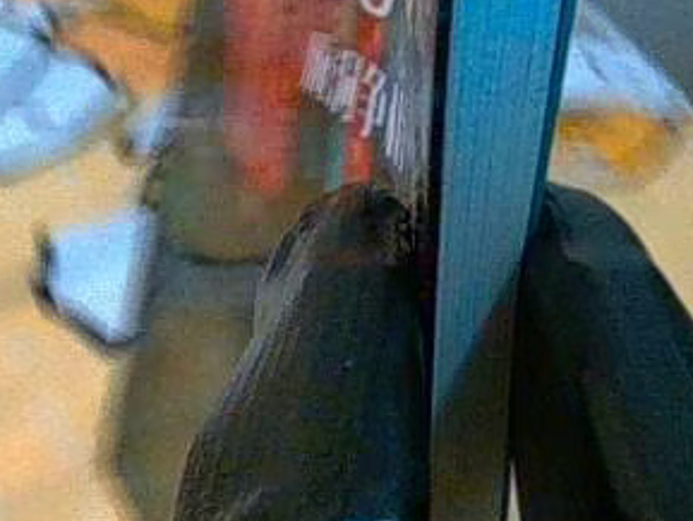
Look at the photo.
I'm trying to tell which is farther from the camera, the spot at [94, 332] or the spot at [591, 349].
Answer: The spot at [94, 332], I'd say.
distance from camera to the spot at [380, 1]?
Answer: 12.1 centimeters.
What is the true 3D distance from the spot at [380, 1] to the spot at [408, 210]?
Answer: That's roughly 4.3 centimeters.
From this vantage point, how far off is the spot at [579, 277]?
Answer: That's 7.8 centimeters.
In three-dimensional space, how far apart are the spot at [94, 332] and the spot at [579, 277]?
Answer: My estimate is 29.3 centimeters.
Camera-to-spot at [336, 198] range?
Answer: Roughly 9.2 centimeters from the viewpoint.
